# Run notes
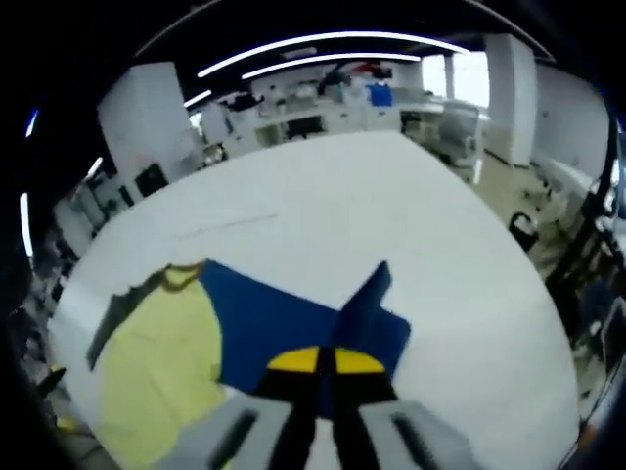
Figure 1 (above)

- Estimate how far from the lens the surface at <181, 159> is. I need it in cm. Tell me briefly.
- Maybe 194.1 centimeters.
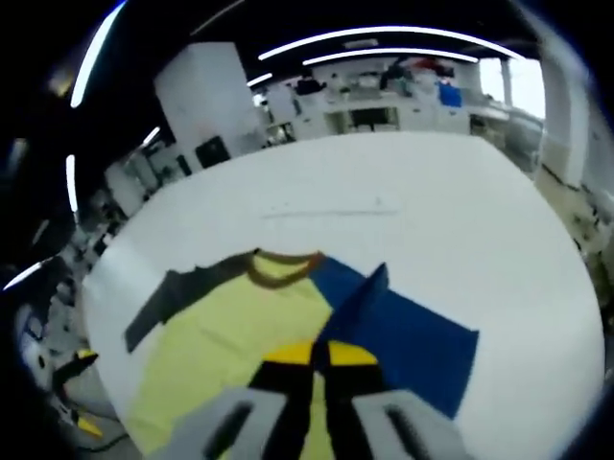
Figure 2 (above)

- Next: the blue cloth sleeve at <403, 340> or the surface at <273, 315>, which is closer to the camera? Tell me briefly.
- That would be the blue cloth sleeve at <403, 340>.
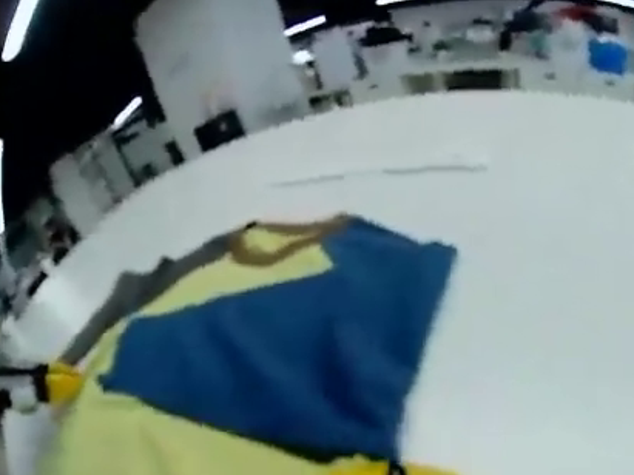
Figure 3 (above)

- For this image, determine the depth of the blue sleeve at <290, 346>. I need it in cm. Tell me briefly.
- 18.5 centimeters or so.
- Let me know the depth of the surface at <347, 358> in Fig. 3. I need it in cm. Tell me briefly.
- Around 14.7 centimeters.
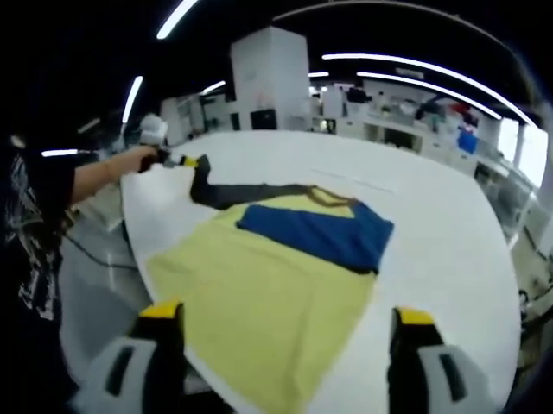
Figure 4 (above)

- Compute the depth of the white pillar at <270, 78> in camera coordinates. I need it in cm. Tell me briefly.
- I'd say 198.4 centimeters.
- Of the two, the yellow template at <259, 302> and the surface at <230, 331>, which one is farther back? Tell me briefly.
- The yellow template at <259, 302> is the farther one.
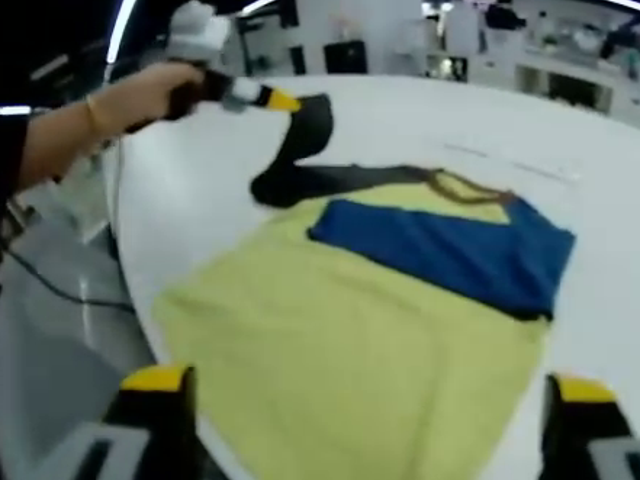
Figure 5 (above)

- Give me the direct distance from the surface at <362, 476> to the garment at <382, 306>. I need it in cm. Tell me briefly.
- Estimated: 15.6 centimeters.
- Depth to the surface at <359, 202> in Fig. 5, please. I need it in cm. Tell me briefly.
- Approximately 40.8 centimeters.
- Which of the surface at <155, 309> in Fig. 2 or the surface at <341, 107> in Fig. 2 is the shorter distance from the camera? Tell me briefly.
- Looks like the surface at <155, 309> in Fig. 2.
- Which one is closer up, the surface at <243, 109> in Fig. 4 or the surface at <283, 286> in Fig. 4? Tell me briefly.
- That's the surface at <283, 286> in Fig. 4.
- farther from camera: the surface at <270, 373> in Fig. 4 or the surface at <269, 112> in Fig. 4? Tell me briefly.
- The surface at <269, 112> in Fig. 4.
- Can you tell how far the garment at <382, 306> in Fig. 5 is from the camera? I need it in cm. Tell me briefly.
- It's roughly 27.6 centimeters from the lens.
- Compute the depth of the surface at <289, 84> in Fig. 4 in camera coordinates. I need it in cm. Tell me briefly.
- It's about 219.4 centimeters away.
